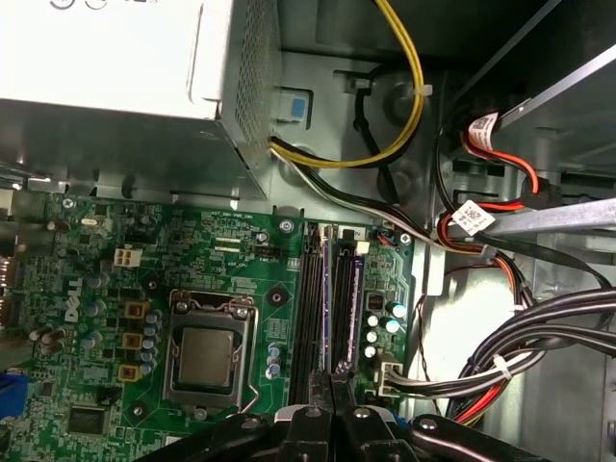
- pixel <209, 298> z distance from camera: 22.6 centimeters
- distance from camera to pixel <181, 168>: 15.9 centimeters
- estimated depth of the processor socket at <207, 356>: 22.1 centimeters
